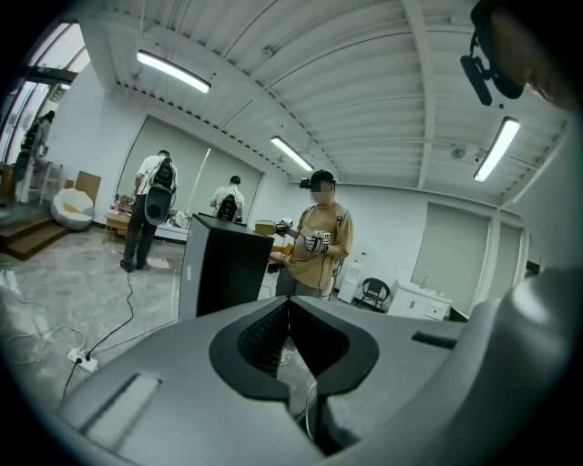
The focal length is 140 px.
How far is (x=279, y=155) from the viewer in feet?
11.658

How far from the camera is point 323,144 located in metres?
2.456

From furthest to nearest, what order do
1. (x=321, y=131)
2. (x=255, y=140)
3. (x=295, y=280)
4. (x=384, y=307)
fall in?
(x=255, y=140) → (x=384, y=307) → (x=321, y=131) → (x=295, y=280)

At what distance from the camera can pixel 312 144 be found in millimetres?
2438

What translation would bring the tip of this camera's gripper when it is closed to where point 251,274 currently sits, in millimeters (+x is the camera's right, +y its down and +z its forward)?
(-205, 180, 577)

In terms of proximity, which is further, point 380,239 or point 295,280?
point 380,239

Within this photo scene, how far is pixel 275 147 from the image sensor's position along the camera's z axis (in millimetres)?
3206

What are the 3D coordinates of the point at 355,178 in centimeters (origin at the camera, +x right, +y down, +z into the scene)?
(170.4, -132.6, 322.4)

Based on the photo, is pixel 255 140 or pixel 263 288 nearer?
pixel 263 288

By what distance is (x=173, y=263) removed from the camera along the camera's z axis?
1.926 metres

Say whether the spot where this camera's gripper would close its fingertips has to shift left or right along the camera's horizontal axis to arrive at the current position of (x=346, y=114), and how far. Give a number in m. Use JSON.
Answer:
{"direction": "right", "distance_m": 0.811}

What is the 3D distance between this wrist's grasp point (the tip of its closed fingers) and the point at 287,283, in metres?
1.058

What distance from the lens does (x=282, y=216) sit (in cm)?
482.3

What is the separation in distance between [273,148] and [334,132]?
179.2cm

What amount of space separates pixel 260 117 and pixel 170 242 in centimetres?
341.5

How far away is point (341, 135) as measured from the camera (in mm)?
2031

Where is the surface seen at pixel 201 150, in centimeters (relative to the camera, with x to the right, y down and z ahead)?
(-227.4, -206.5, 291.0)

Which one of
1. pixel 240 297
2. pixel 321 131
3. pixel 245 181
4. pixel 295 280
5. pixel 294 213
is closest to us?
pixel 240 297

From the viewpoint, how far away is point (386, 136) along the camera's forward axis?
5.290 ft

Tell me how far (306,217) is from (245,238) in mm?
656

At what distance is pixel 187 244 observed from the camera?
2.307 ft

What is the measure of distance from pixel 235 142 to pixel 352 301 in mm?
4994

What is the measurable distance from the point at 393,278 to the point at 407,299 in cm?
68.8

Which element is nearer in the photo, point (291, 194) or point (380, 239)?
point (380, 239)

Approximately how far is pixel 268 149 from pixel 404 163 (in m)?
3.218

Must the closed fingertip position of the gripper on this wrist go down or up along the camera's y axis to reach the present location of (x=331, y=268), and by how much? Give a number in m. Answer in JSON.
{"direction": "down", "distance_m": 0.230}

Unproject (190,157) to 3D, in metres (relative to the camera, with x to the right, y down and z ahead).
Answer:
(-2.487, -1.824, 2.787)
